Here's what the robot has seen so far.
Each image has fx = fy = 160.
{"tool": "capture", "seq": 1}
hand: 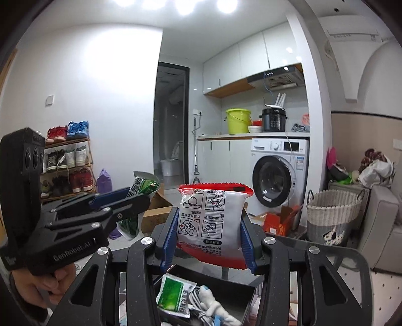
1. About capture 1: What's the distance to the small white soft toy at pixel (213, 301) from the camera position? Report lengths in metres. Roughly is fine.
0.2 m
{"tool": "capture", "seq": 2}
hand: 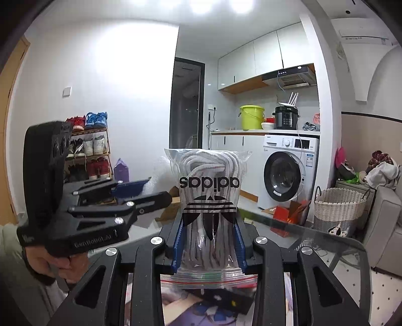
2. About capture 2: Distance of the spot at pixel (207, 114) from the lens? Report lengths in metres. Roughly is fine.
2.4 m
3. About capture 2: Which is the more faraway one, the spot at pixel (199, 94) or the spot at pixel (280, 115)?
the spot at pixel (199, 94)
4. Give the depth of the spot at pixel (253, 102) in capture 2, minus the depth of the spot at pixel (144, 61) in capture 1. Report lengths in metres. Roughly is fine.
1.0 m
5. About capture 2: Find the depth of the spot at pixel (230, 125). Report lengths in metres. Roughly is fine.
2.7 m
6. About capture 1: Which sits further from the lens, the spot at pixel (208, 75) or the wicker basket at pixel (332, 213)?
the spot at pixel (208, 75)
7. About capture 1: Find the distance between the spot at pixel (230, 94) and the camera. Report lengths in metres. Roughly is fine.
2.4 m
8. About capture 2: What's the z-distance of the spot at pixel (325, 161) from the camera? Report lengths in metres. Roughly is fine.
1.0 m
